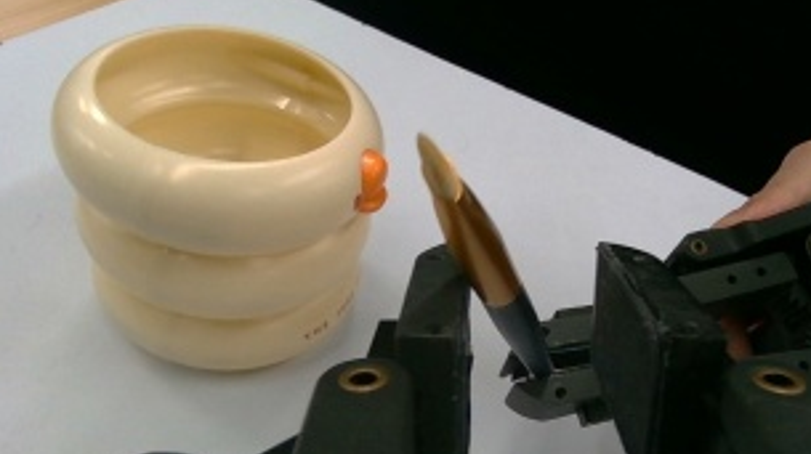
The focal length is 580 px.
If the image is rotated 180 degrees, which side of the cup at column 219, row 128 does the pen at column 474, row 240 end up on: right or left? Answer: Left
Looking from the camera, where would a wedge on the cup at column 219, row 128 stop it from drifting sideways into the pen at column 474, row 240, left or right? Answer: Right
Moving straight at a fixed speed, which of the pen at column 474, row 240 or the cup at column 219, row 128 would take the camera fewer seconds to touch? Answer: The pen
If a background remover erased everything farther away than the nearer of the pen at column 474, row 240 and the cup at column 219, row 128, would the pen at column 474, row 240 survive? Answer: Yes
